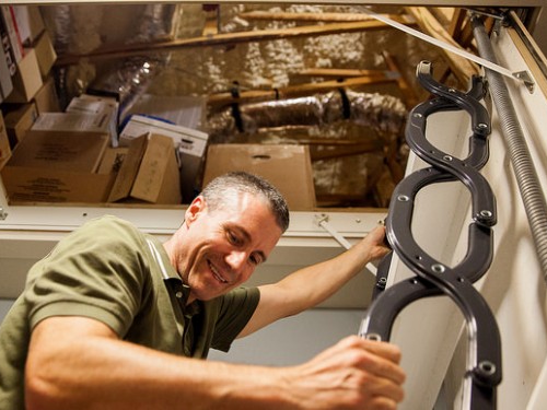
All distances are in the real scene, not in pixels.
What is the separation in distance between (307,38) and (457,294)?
8.19 feet

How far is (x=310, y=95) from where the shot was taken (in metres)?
2.81

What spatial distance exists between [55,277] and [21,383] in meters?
0.24

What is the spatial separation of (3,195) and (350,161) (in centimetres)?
216

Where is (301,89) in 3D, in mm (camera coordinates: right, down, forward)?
(155, -651, 2799)

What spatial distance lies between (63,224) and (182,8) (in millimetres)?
1718

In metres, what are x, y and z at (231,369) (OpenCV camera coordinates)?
(-0.06, 0.23, 0.70)

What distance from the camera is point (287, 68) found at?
9.85 ft

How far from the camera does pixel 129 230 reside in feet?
3.25

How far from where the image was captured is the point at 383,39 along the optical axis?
2888mm

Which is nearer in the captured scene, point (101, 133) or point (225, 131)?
point (101, 133)

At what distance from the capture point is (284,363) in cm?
161

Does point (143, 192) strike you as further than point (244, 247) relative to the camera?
Yes

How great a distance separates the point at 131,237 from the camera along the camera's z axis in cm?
97

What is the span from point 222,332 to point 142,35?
78.4 inches

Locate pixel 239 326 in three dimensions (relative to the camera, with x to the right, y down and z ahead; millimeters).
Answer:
(-93, 327, 1337)

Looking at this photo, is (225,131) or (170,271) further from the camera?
(225,131)

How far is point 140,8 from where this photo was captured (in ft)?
8.88

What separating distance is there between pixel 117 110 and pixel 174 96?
1.26 feet

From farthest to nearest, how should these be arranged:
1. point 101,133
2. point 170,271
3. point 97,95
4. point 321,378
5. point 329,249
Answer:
point 97,95 → point 101,133 → point 329,249 → point 170,271 → point 321,378

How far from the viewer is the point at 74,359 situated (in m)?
0.70

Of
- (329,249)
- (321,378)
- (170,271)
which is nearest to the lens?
(321,378)

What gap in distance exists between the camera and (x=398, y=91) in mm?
2997
